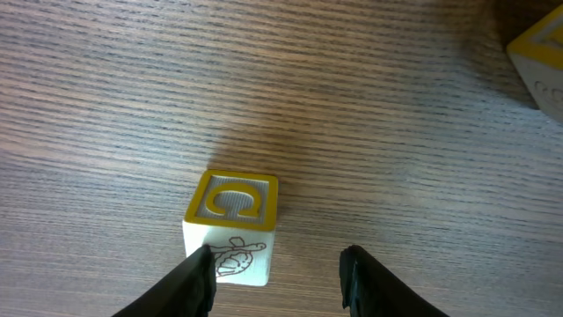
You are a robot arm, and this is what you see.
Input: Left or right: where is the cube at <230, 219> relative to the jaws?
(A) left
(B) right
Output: (A) left
